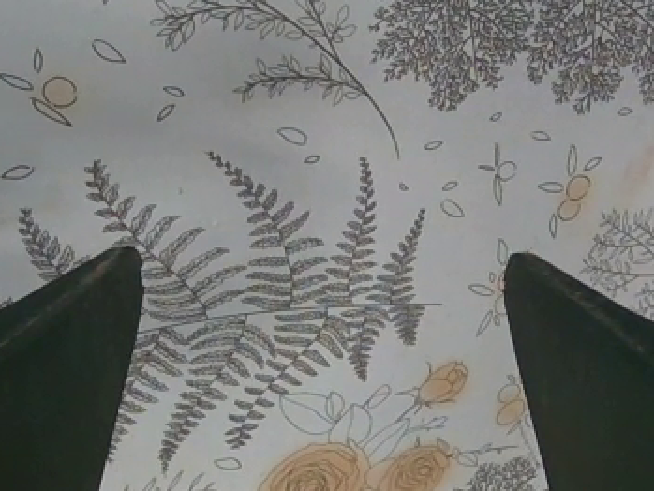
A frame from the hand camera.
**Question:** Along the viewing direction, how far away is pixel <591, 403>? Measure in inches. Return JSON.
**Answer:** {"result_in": 4.1}

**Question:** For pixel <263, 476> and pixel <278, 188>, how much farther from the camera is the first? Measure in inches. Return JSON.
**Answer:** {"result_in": 1.9}

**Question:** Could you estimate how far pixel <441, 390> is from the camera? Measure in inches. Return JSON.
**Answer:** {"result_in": 10.2}

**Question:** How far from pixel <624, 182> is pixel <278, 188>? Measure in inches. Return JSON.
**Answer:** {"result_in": 4.9}

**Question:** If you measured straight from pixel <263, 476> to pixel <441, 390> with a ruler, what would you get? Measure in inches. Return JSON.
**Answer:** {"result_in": 2.6}

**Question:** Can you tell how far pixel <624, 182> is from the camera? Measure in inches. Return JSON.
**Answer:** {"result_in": 9.8}

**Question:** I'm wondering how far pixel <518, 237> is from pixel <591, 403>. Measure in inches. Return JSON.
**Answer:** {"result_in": 5.5}

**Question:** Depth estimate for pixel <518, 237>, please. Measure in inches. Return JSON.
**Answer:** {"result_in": 9.4}

